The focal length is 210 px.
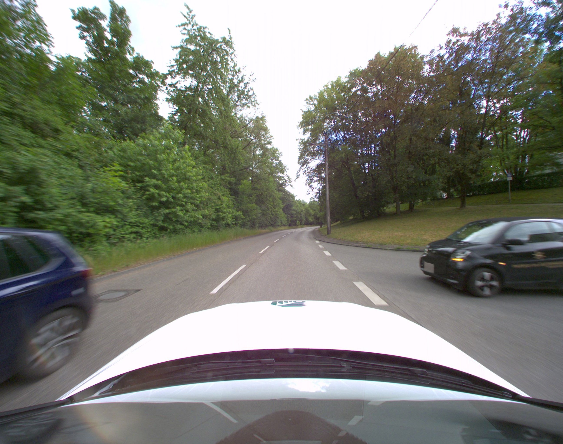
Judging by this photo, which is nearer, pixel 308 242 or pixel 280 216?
pixel 308 242

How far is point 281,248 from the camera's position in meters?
12.4

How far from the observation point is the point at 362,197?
27.7 meters

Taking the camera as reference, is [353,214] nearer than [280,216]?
Yes

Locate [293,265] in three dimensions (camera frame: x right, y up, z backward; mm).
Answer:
(302, -1566, -7508)

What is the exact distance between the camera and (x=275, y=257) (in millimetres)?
9409

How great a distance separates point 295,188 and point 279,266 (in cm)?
5753

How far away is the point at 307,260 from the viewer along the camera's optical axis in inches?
338

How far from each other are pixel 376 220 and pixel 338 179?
7261mm

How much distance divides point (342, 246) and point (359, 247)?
103 centimetres

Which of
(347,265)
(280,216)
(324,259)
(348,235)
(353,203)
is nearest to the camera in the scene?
(347,265)

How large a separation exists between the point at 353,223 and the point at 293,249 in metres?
18.6

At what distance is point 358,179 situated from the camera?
31.8 m

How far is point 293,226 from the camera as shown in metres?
68.6

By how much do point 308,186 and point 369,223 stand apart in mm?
9380

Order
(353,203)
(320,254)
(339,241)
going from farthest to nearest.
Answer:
1. (353,203)
2. (339,241)
3. (320,254)

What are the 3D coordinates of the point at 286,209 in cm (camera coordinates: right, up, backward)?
(30, 369, -6733)

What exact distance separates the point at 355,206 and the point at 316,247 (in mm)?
16518

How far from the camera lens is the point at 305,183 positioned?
88.2 feet

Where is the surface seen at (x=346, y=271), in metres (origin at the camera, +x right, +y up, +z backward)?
(1.87, -1.55, -6.49)

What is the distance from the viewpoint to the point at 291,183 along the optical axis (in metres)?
63.4

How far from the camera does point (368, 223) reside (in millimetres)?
22509

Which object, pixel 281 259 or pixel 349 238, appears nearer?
pixel 281 259
